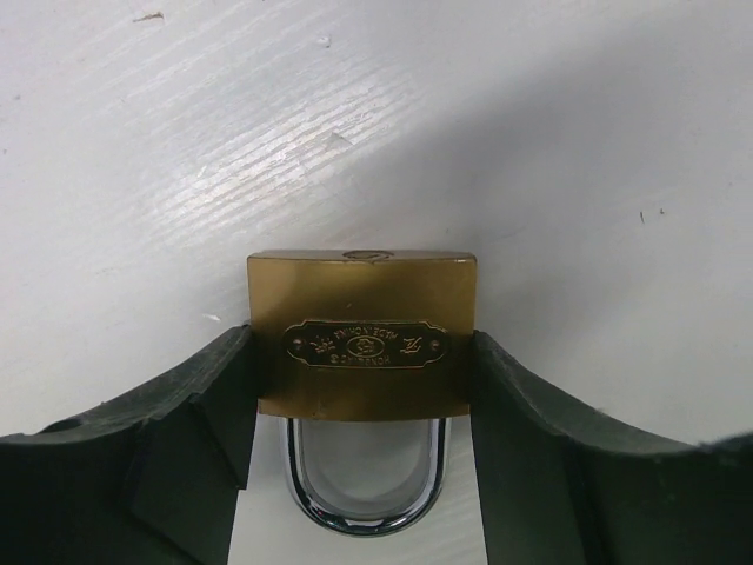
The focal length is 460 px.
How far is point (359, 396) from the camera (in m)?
0.13
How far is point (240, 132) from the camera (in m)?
0.14
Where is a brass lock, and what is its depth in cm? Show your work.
Location: (361, 332)
Opposite edges: (254, 336), (471, 336)
Span in the image = 471 - 254 = 217 px
Actual span ≈ 6.3 cm
Distance from the camera = focal length · actual span / span in the image = 460 · 6.3 / 217 = 13.4 cm
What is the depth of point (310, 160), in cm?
13.8
